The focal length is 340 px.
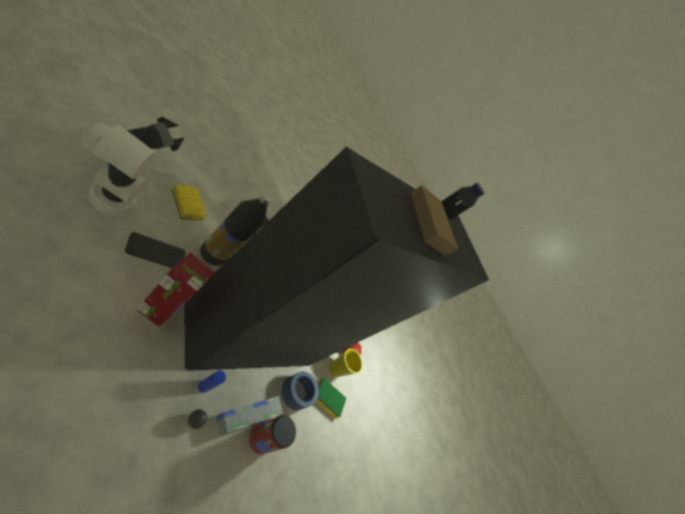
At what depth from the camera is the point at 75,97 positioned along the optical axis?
3.292ft

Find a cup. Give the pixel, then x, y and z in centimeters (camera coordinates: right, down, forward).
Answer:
[340, 364], at (-0.5, 36.2, 113.3)

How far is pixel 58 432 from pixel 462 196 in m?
0.910

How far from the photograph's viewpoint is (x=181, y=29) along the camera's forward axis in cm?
156.5

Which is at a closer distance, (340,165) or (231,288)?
(340,165)

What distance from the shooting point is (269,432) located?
32.14 inches

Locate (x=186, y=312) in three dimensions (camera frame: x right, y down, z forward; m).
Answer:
(-0.418, 0.148, 0.904)

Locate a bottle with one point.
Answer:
(461, 200)

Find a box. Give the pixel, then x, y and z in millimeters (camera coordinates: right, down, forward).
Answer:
(174,289), at (-372, 72, 747)

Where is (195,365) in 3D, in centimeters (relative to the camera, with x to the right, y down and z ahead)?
(-35.9, 26.5, 82.2)

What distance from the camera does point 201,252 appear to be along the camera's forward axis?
103.6 cm

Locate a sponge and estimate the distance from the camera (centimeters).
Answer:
[331,398], 108.7 centimeters

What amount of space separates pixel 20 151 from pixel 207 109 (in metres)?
0.718

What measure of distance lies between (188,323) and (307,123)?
149.6 centimetres

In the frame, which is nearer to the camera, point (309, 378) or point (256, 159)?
point (309, 378)

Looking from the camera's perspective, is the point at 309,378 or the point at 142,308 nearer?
the point at 142,308

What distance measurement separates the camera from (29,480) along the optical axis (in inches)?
22.82

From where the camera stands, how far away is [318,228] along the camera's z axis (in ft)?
1.899

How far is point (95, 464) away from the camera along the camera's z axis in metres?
0.647

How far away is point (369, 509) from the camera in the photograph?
40.09 inches

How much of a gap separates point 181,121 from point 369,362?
117.7 cm
